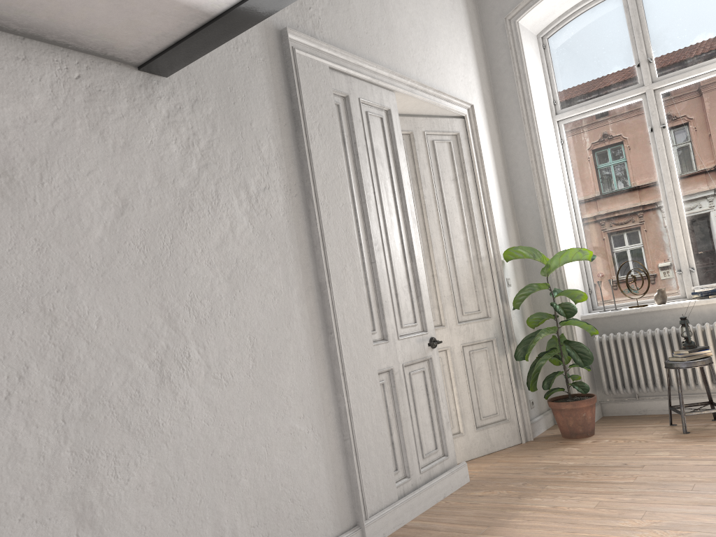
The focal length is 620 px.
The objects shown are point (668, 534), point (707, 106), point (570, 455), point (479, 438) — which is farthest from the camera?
point (707, 106)

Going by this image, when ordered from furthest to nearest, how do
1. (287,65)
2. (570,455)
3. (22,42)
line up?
(570,455), (287,65), (22,42)

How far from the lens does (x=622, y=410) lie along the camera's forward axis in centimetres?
560

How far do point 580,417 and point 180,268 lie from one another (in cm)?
362

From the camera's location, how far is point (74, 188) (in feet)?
7.82

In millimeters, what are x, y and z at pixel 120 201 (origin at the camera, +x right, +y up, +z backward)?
(-970, 295, -2535)

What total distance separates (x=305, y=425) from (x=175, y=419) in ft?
2.61

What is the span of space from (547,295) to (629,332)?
2.54ft

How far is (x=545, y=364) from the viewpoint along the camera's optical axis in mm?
5751

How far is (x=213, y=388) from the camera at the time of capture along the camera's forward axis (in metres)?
2.74

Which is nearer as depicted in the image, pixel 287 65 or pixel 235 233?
pixel 235 233

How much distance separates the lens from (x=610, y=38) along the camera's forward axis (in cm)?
579

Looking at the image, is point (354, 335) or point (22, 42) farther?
point (354, 335)

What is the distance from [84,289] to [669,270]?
5.00 meters

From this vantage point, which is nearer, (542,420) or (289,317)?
(289,317)

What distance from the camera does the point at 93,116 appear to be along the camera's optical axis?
2.50 metres

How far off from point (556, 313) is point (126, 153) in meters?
3.79

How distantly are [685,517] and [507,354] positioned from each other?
7.28ft

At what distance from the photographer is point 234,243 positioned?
9.81ft

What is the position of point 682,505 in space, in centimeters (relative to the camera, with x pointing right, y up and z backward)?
(170, -121, -325)

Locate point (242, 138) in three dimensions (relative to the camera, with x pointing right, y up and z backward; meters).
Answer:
(-0.59, 0.69, -3.16)

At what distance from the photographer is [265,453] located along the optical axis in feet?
9.56

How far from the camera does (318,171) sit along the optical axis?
3604 millimetres
